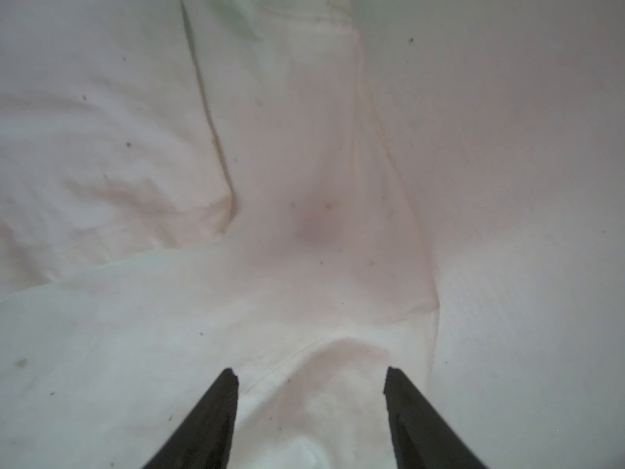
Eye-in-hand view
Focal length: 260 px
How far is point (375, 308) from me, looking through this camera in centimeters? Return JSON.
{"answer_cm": 15.7}
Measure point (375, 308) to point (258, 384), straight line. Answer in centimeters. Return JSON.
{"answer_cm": 8.4}
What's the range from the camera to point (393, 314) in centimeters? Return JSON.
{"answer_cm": 15.7}
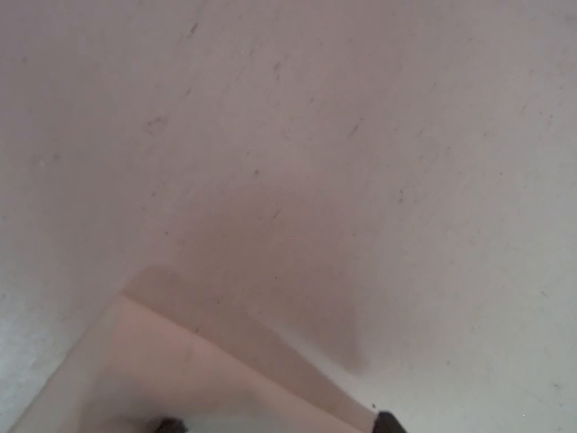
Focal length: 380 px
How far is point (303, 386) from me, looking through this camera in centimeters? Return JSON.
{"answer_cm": 10.6}
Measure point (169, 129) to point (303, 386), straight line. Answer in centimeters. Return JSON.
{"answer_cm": 7.3}
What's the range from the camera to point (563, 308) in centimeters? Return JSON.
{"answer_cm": 12.6}
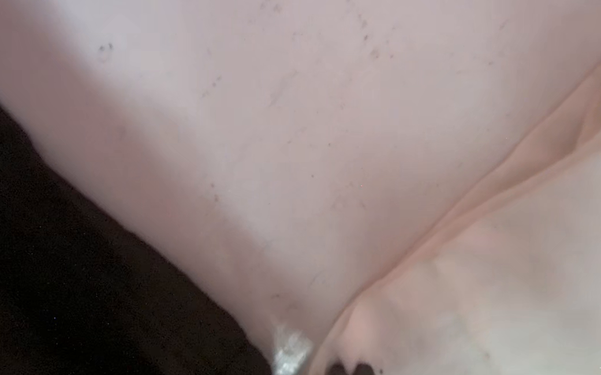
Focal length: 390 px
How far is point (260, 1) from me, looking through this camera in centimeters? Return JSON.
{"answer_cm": 8.6}
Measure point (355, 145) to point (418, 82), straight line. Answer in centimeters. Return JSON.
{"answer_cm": 2.0}
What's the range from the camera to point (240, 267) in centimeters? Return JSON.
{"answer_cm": 10.1}
